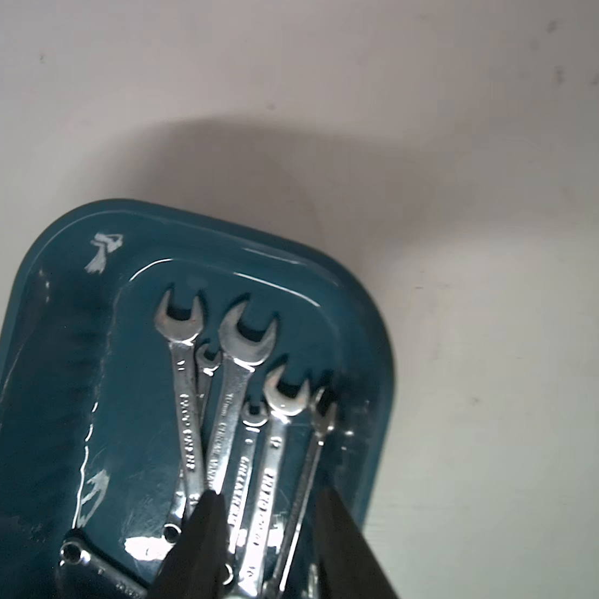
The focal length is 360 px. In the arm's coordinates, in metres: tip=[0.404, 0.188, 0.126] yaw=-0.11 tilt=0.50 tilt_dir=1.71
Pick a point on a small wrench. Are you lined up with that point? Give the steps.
Small wrench: at (323, 419)
Where the gripper would land: (291, 401)
Gap right in the image ≈ 0.018 m
Gap up in the image ≈ -0.008 m
Image right, in the arm's axes = (cos(yaw), sin(yaw)) = (cos(-0.11), sin(-0.11)) = (0.994, -0.110)
Image up, in the arm's axes = (-sin(yaw), cos(yaw)) = (0.110, 0.994)
Move = gap right × image right + gap up × image up = 0.018 × (0.994, -0.110) + (-0.008) × (0.110, 0.994) = (0.017, -0.010) m
Goal = tip + move = (0.404, 0.188) + (0.017, -0.010) = (0.421, 0.178) m
Distance to move = √(0.017² + (-0.010)²) = 0.01972 m
Lined up (within 0.02 m)? 0.01972 < 0.02, so yes
